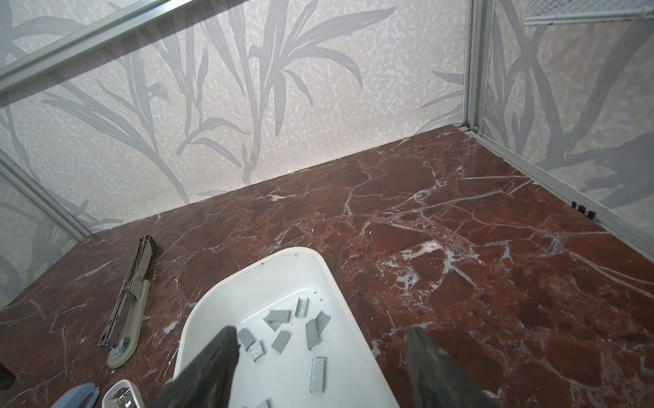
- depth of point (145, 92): 55.1 centimeters
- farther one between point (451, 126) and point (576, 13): point (451, 126)
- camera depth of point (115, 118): 58.1 centimeters
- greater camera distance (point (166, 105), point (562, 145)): point (166, 105)
